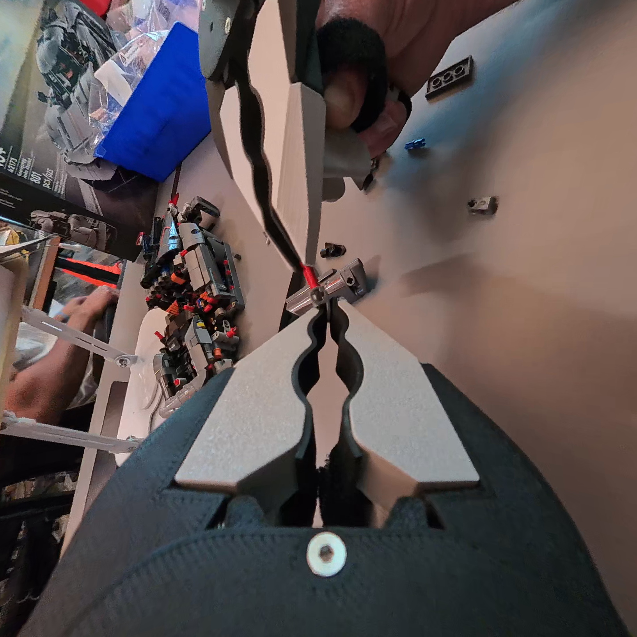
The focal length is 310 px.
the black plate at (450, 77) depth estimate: 230 mm
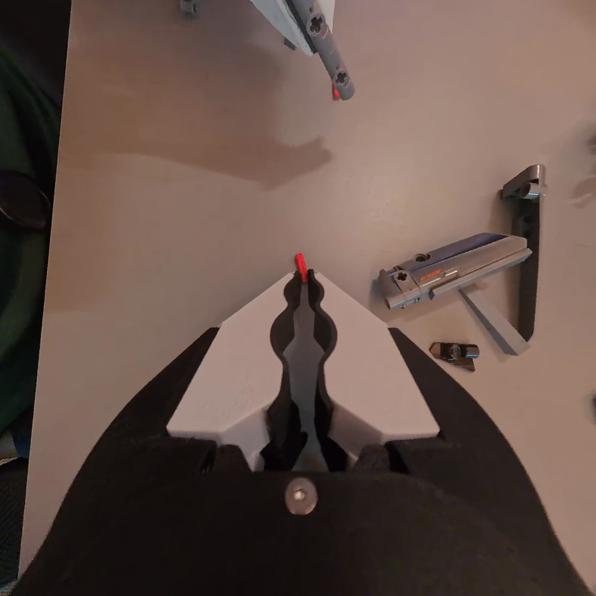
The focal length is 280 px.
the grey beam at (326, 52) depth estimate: 115 mm
